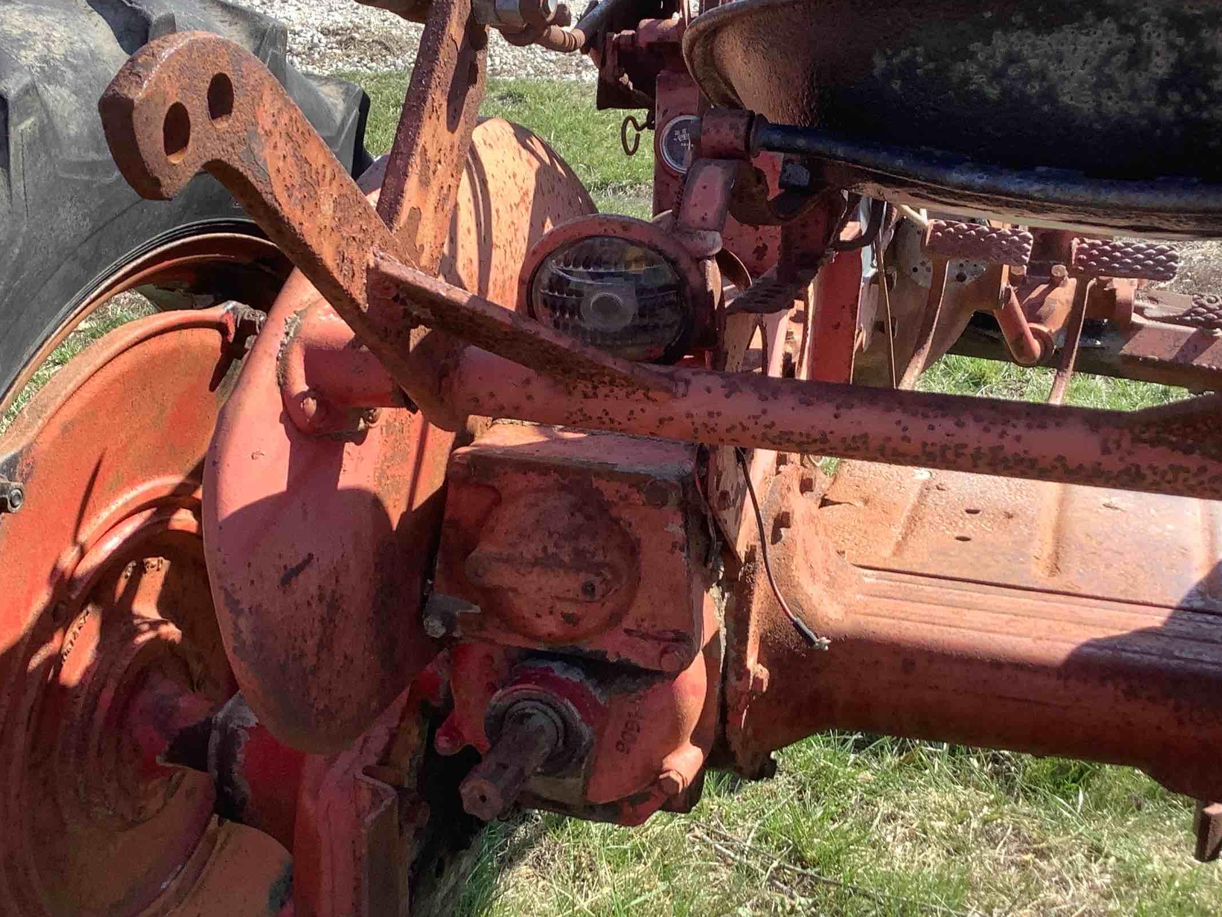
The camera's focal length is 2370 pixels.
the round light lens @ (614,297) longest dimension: 0.3 ft.
